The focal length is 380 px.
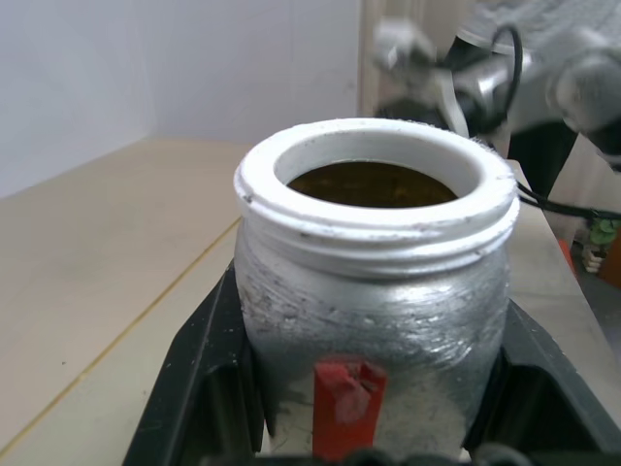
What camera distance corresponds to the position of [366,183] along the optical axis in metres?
0.074

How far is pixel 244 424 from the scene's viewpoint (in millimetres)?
64

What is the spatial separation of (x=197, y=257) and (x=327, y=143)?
39.2cm

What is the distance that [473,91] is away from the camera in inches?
10.92

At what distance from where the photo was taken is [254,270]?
0.058 m

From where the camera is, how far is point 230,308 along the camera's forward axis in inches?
2.72

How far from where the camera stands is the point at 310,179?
0.072 metres

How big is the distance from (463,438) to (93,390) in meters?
0.300

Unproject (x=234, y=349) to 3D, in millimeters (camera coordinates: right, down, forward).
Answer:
(-12, 18, 61)

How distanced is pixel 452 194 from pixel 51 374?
0.342 metres

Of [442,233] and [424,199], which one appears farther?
[424,199]

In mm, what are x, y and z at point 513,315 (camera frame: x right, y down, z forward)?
(38, 15, 71)

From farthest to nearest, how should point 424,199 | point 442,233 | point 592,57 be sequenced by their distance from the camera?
point 592,57 > point 424,199 > point 442,233

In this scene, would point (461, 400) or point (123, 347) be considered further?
point (123, 347)

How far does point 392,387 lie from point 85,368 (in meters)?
0.321

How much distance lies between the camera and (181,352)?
0.202 ft

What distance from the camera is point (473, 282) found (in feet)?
0.179

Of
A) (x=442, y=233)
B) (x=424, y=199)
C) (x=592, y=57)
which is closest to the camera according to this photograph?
(x=442, y=233)

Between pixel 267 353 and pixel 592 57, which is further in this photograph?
pixel 592 57

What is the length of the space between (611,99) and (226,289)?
332 millimetres

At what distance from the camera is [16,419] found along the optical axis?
26.3 cm

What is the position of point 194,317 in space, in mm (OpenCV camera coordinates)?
(-21, 15, 68)
